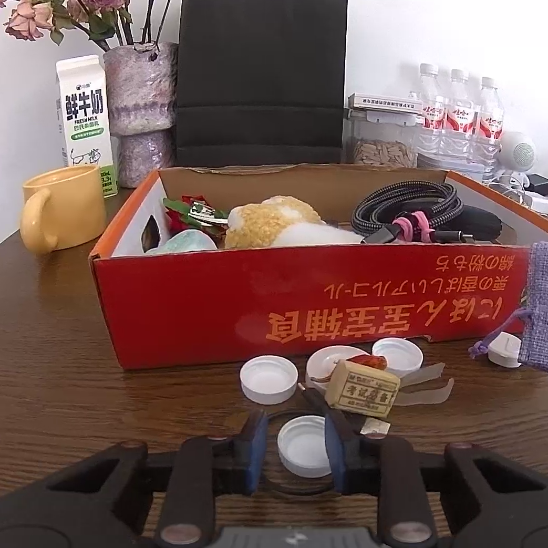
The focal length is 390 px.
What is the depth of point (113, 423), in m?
0.180
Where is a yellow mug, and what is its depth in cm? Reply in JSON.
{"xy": [63, 208], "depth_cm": 34.5}
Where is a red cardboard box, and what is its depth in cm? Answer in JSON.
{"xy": [352, 308], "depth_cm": 21.4}
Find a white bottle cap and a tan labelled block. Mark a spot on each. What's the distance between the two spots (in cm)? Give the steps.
White bottle cap: at (302, 447), depth ~ 16.5 cm
Tan labelled block: at (363, 392), depth ~ 18.0 cm
Difference in the image plane ~ 3.6 cm
Depth difference = 18.0 - 16.5 = 1.5 cm
Straight-line distance = sqrt(difference in the image plane**2 + depth difference**2) = sqrt(3.6**2 + 1.5**2) = 3.9 cm
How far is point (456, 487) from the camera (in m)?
0.080
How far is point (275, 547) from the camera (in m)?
0.055
